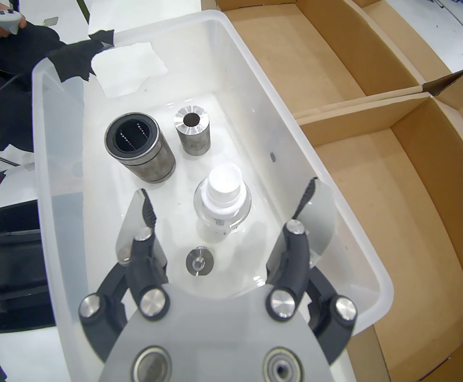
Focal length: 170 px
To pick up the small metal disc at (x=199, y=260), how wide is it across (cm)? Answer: The small metal disc at (x=199, y=260): about 2.4 centimeters.
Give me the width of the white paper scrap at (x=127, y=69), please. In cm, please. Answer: Around 4.7 centimeters, I'd say.
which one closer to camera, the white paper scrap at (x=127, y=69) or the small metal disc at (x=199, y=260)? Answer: That's the small metal disc.
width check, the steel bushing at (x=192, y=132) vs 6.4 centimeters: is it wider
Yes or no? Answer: no
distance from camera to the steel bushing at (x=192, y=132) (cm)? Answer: That's 18.2 centimeters.
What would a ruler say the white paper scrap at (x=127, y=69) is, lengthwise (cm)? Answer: Approximately 7.1 centimeters.
